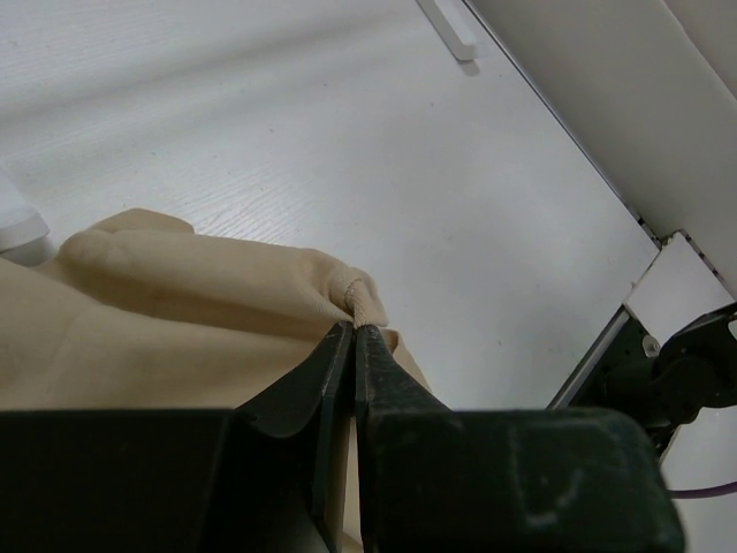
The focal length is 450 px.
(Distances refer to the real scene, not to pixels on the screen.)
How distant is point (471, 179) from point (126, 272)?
359 millimetres

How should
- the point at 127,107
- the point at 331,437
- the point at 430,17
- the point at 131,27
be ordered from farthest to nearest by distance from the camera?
the point at 430,17 > the point at 131,27 > the point at 127,107 > the point at 331,437

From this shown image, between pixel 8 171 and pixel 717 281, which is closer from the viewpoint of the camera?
pixel 8 171

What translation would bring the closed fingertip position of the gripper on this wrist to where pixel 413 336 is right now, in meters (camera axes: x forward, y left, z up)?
(0.233, -0.042, -0.029)

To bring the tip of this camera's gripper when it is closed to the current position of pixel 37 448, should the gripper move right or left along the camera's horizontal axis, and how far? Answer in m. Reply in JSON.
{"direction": "left", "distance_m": 0.018}

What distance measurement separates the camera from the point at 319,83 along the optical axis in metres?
0.438

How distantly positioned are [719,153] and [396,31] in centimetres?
41.1

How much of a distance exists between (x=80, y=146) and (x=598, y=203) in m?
0.553

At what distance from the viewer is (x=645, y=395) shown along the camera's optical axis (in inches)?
15.68

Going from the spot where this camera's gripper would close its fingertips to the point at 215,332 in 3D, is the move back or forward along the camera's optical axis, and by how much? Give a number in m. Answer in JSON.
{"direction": "forward", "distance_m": 0.076}

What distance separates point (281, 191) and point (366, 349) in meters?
0.289

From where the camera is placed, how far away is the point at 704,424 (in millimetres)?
500

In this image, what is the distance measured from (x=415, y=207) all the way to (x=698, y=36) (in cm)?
38.5

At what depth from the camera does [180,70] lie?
37.7 centimetres

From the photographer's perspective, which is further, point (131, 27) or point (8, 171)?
point (131, 27)

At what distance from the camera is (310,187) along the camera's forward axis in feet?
1.286

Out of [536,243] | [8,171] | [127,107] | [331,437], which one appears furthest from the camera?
[536,243]

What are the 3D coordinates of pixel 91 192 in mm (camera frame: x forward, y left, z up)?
(313, 196, 63)

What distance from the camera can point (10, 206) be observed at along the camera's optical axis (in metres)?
0.270

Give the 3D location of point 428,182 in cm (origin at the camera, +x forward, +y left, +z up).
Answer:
(45.3, -5.7, 10.1)

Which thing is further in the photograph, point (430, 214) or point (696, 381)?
point (430, 214)

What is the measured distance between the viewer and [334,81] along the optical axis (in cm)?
44.8

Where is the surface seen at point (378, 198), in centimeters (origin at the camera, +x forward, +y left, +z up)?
(41.9, -0.6, 7.8)

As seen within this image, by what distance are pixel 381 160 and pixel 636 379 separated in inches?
12.28

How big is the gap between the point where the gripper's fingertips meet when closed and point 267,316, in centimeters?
8.2

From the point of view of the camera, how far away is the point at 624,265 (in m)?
0.543

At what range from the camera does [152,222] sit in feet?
1.017
